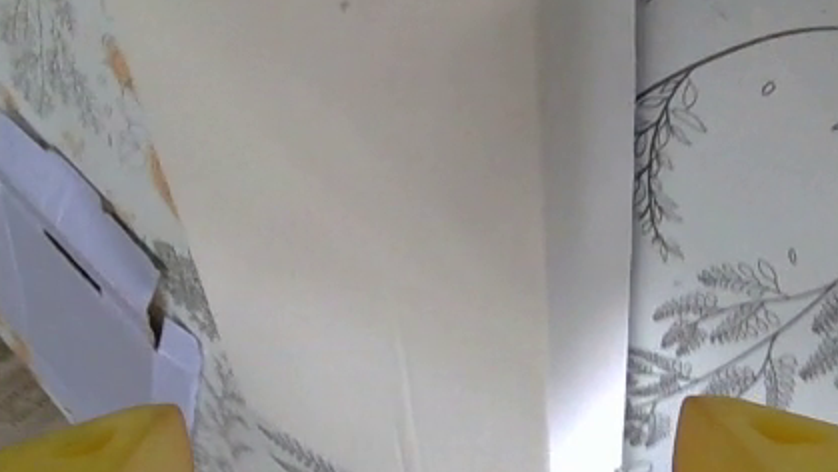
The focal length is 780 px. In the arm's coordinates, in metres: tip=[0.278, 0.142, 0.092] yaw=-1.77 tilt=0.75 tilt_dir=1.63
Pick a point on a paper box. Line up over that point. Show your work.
Paper box: at (361, 183)
Spot straight below the gripper: (722, 139)
Error right in the image ≈ -0.061 m
Error up in the image ≈ -0.021 m
Image right, in the arm's axes = (cos(yaw), sin(yaw)) = (cos(-1.77), sin(-1.77)) = (-0.198, -0.980)
Image up, in the arm's axes = (-sin(yaw), cos(yaw)) = (0.980, -0.198)
Move = error right * image right + error up * image up = -0.061 * (-0.198, -0.980) + (-0.021) * (0.980, -0.198) = (-0.009, 0.064) m
New position = tip + move = (0.278, 0.142) + (-0.009, 0.064) = (0.269, 0.206) m
Distance to move = sqrt((-0.009)^2 + 0.064^2) = 0.065 m
Lined up before moving (within 0.02 m)? 0.065 >= 0.02, so no
